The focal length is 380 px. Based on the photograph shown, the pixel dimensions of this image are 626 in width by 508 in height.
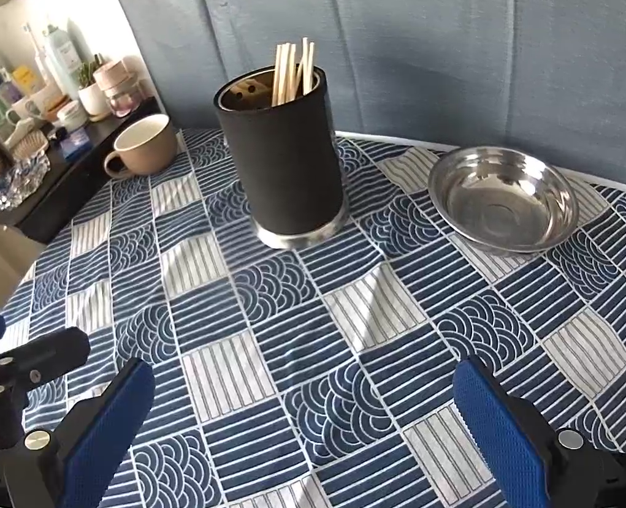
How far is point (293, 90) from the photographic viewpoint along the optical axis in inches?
13.88

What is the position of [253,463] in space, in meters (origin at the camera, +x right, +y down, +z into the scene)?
(-0.046, 0.165, 0.263)

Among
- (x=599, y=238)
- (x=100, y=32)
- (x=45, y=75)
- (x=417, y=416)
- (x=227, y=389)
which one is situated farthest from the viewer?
(x=45, y=75)

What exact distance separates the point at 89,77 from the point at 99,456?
2.406ft

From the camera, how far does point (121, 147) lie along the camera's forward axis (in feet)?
1.75

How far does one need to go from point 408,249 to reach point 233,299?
0.605ft

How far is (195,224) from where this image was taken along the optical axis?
1.480 ft

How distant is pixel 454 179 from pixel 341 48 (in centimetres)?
21.1

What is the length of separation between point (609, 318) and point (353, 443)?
26.7 centimetres

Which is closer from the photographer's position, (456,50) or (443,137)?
(456,50)

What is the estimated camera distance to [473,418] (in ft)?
0.32

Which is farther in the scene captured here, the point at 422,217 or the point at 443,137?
the point at 443,137

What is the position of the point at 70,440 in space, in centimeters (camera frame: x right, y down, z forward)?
(-5.6, 4.4, 6.7)

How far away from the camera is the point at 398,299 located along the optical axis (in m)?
0.34

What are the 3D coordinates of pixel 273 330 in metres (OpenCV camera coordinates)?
(-0.036, 0.070, 0.342)

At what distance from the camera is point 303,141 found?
0.32 m

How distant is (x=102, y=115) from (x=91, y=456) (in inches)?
28.43

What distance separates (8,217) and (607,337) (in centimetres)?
80.1

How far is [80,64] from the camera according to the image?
1.927ft

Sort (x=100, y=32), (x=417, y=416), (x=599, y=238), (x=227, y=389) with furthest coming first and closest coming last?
(x=100, y=32) → (x=599, y=238) → (x=227, y=389) → (x=417, y=416)

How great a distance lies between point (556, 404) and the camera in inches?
9.58

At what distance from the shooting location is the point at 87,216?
524mm

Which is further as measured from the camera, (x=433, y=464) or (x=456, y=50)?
(x=456, y=50)
